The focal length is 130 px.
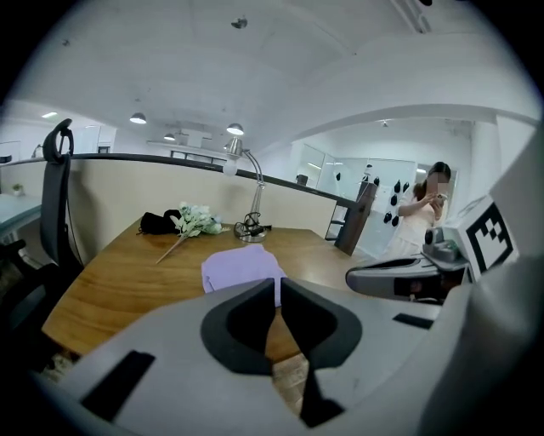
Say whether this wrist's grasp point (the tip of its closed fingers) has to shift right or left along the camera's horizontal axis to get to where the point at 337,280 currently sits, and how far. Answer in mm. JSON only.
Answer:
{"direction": "right", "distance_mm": 206}

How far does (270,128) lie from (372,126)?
2.926m

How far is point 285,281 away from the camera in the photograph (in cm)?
9.9

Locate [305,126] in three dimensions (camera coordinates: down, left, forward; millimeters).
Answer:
(-1776, -601, 2211)

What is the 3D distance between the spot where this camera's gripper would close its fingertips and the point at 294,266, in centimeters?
34.8

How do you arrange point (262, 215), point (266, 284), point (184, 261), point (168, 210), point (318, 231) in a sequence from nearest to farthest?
point (266, 284) → point (184, 261) → point (168, 210) → point (262, 215) → point (318, 231)

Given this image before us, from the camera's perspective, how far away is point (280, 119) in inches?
124.85

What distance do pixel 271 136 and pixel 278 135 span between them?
18.21 inches

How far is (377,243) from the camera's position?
8.380 feet

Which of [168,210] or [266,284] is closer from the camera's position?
[266,284]

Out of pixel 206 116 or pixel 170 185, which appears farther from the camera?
pixel 206 116

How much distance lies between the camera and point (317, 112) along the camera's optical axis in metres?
1.913

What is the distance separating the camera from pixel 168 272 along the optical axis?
0.254m

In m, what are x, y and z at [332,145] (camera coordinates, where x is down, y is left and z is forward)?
(-2.354, -1.911, 3.747)

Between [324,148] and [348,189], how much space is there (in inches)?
60.31

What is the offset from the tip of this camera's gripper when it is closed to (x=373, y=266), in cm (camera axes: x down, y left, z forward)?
(1.1, -11.7, 2.4)

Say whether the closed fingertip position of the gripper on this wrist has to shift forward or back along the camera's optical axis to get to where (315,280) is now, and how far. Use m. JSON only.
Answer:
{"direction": "forward", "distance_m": 0.266}

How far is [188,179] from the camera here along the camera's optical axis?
0.510m

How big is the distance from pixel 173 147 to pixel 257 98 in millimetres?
4593

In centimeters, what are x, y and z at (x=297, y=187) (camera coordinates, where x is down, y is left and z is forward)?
(-17.2, -13.4, 76.9)

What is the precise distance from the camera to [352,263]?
20.87 inches

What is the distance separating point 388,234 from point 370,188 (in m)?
2.030

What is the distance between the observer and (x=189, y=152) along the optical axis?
5.128 meters

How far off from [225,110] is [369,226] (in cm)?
540.1

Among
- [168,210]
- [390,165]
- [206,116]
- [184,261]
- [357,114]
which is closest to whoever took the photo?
[184,261]

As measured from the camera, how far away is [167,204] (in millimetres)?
498
